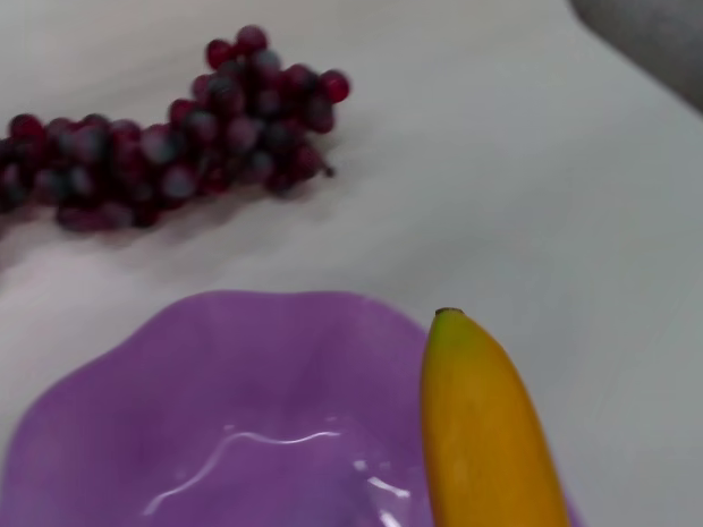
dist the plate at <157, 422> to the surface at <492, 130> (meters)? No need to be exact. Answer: 0.28 m.
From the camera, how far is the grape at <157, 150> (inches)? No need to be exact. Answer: 13 in.
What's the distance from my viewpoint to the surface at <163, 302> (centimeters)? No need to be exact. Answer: 34 cm.
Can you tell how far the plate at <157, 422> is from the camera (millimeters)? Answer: 280 mm.
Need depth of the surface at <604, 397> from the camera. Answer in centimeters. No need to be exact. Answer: 34 cm.
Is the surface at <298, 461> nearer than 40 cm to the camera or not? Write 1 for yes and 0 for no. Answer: 1
